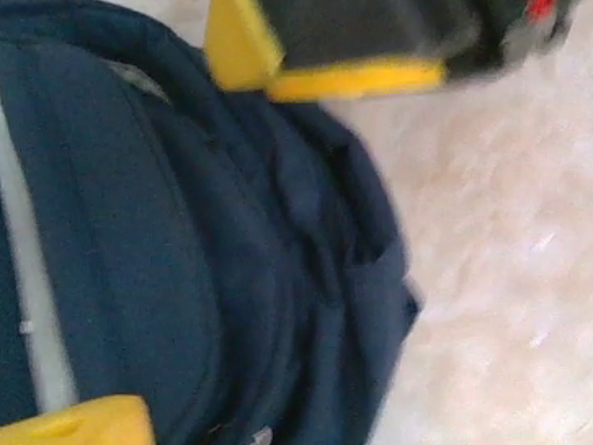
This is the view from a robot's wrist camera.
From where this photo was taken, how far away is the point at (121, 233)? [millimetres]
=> Its depth is about 228 millimetres.
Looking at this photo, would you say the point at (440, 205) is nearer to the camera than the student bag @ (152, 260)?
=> no
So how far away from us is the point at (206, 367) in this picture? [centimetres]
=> Roughly 20.3 centimetres from the viewpoint.
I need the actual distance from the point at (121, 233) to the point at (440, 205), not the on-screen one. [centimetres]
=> About 17.8 centimetres apart.
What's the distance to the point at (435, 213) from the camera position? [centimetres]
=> Approximately 33.8 centimetres.
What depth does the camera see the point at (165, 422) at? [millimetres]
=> Its depth is about 196 millimetres.
